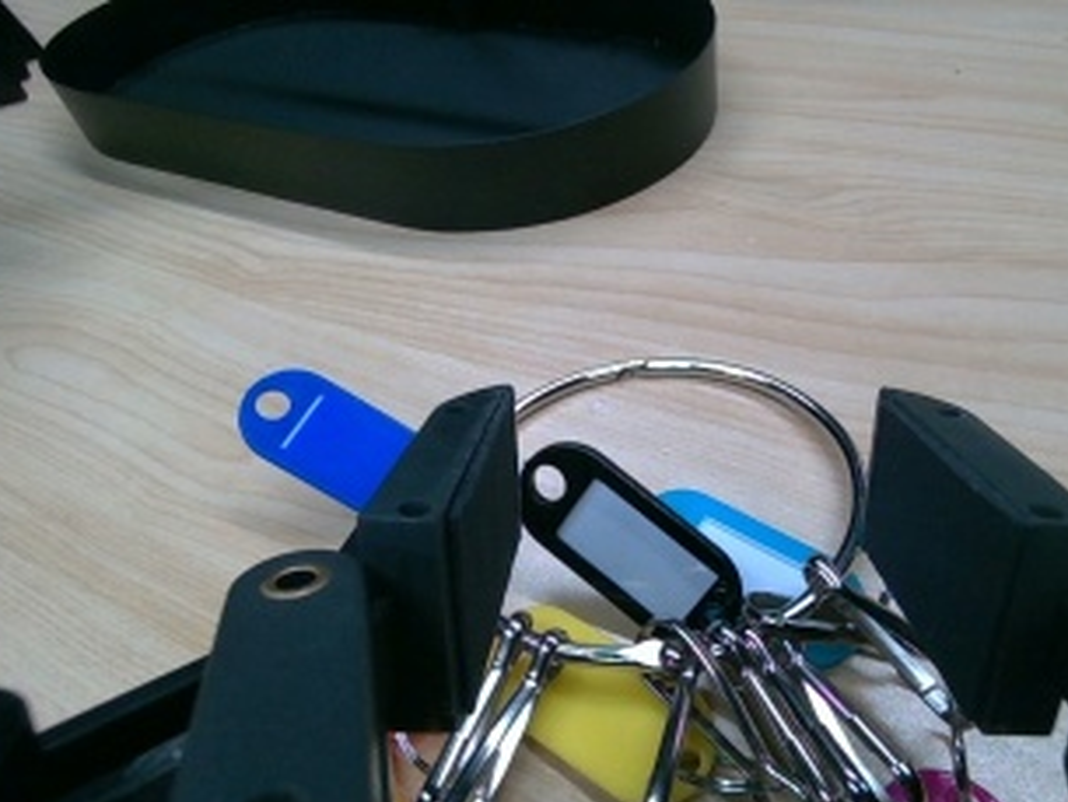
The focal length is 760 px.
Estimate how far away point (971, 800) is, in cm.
11.2
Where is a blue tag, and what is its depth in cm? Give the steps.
Position in the image: (309, 429)
Endpoints: (294, 476), (343, 391)
Apparent size = √((343 - 294)² + (476 - 391)²) = 98 px
True size ≈ 2.0 cm
Distance from the camera = focal length × true size / apparent size = 760 × 2.0 / 98 = 15.5 cm
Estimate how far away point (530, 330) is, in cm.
20.5
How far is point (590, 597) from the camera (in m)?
0.149
